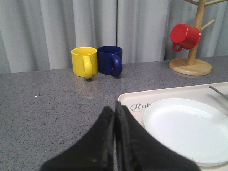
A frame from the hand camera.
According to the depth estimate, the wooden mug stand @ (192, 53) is 63.0 centimeters from the camera.
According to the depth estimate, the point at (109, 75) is 60.7 centimeters from the camera.
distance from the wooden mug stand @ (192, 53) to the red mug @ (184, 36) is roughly 12.2 centimeters
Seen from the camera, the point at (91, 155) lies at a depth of 6.3 centimeters.
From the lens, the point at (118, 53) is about 58.6 centimeters away.
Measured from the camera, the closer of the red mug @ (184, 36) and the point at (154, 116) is the point at (154, 116).
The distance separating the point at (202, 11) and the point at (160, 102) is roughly 34.3 centimeters.
